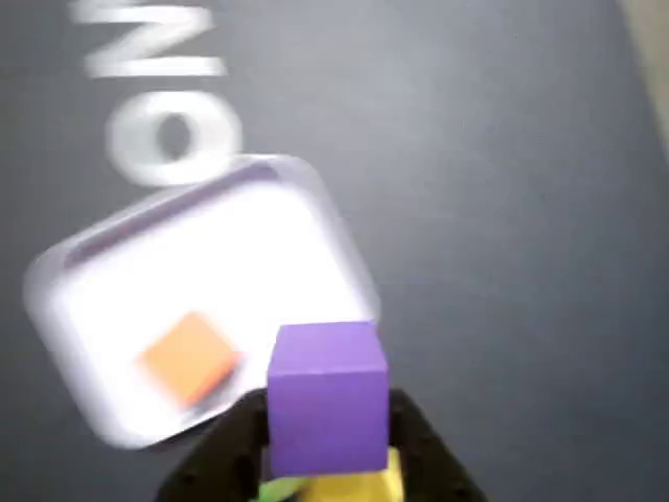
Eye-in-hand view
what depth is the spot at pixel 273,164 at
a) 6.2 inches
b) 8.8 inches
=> a) 6.2 inches
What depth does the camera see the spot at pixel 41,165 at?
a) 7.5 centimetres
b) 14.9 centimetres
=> b) 14.9 centimetres
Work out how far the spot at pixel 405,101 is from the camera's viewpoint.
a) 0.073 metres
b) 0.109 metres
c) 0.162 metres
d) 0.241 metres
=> c) 0.162 metres
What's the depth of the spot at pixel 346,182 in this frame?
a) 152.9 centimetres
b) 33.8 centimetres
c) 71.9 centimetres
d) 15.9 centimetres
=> d) 15.9 centimetres
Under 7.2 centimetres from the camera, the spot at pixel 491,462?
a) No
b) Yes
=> a) No
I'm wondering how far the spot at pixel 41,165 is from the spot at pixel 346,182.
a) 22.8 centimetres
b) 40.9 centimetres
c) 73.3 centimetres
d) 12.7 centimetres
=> d) 12.7 centimetres
